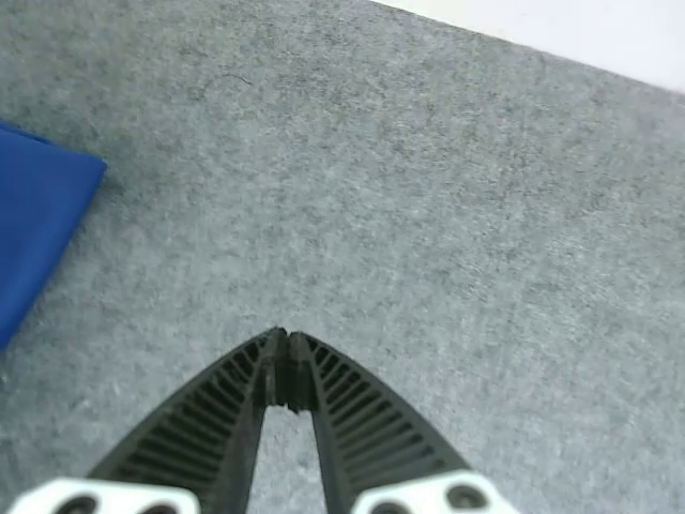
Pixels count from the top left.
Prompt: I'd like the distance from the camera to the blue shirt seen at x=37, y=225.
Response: 25.0 cm.

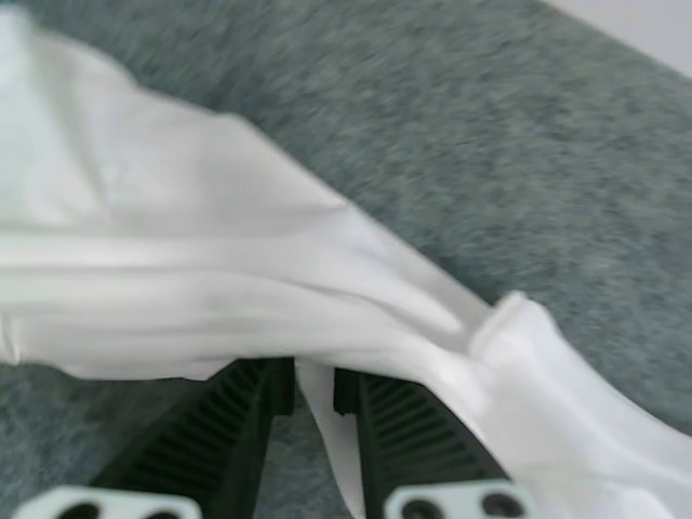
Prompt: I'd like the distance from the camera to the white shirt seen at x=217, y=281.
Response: 14.3 cm.

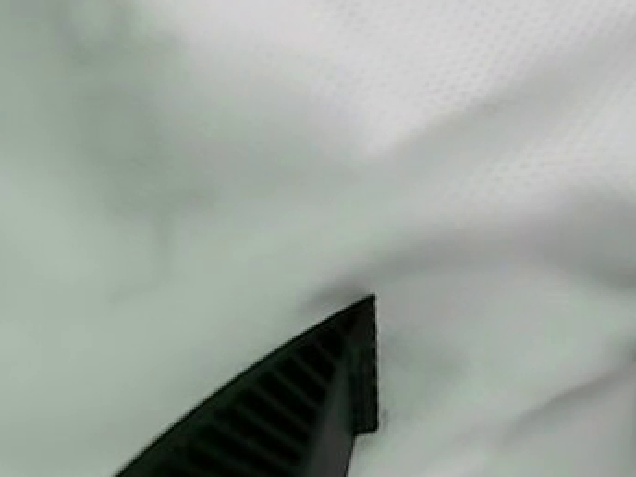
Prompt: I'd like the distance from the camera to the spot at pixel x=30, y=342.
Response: 14.6 cm.

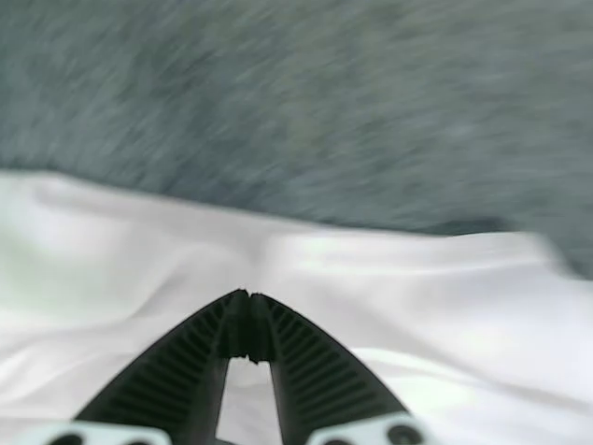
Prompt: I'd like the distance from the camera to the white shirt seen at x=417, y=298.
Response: 17.3 cm.

